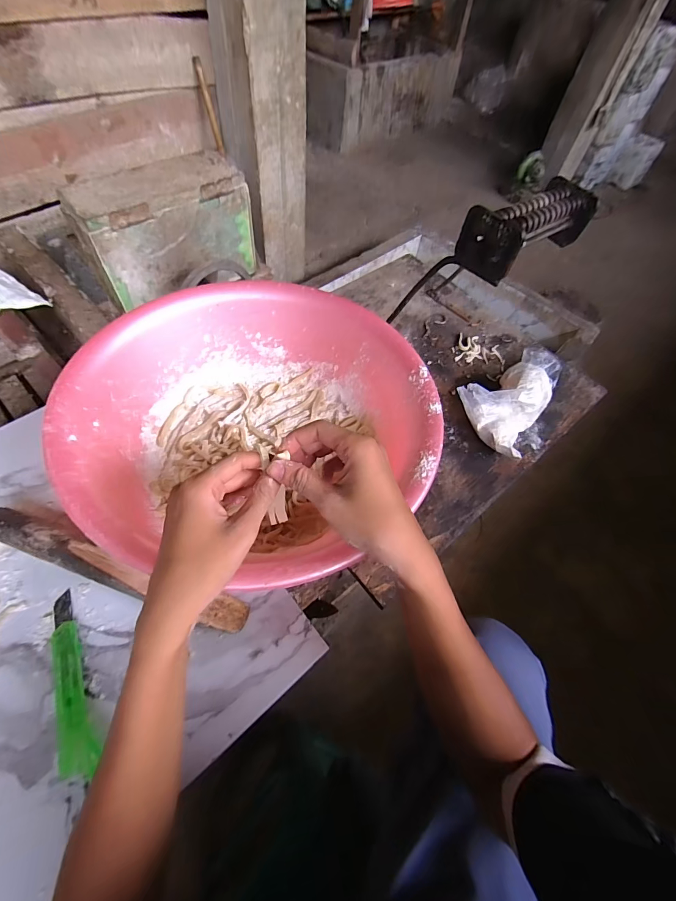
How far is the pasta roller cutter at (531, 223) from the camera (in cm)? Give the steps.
Edges: (457, 264), (591, 192)
True size across the view ≈ 18.0 cm
Size in pixels = √((591 - 457)² + (264 - 192)²) = 152 px
Focal length ≈ 370 px
Distance from the camera = focal length · true size / size in pixels = 370 · 18.0 / 152 = 43.8 cm
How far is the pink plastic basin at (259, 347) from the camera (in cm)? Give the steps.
Edges: (42, 436), (444, 436)
True size across the view ≈ 49.9 cm
Size in pixels = 444 - 42 = 402 px
Distance from the camera = focal length · true size / size in pixels = 370 · 49.9 / 402 = 45.9 cm
